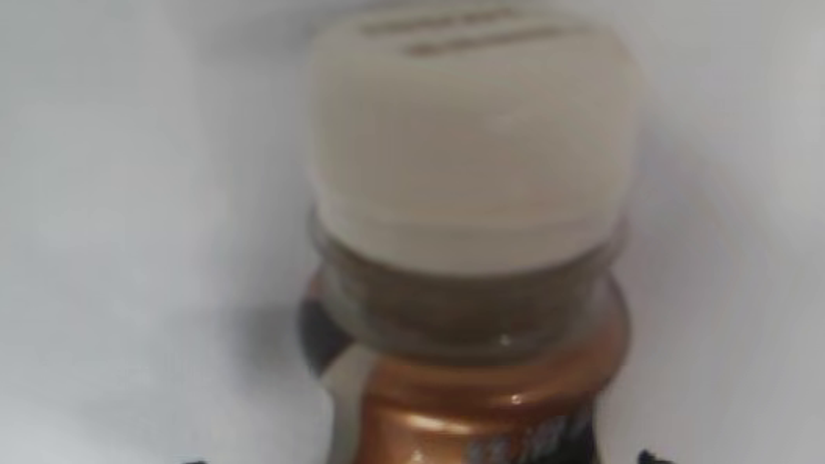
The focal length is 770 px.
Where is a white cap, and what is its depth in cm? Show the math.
Position in the image: (467, 78)
Edges: (311, 140), (635, 140)
Apparent size = 635 − 311 = 324 px
True size ≈ 4.5 cm
Depth = focal length × true size ÷ apparent size = 770 × 4.5 ÷ 324 = 10.7 cm
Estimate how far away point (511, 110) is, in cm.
10.1
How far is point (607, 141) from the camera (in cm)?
10.7
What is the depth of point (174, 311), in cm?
12.1
